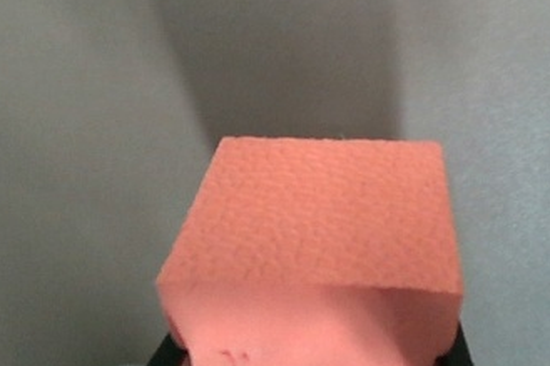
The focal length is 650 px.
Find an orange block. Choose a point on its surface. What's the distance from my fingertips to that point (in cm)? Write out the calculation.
Where the fingertips would meet: at (320, 358), depth ≈ 16.4 cm
Orange block: at (310, 283), depth ≈ 12.4 cm
Forward = object depth - fingertip depth = 12.4 - 16.4 = -4.0 cm
Right of the fingertips ≈ 0.1 cm
Down from the fingertips ≈ -3.0 cm
Total distance = sqrt(forward^2 + right^2 + down^2) = sqrt((-4.0)^2 + 0.1^2 + (-3.0)^2) = 5.0 cm
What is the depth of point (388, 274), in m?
0.126
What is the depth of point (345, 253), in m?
0.132
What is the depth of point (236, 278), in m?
0.125
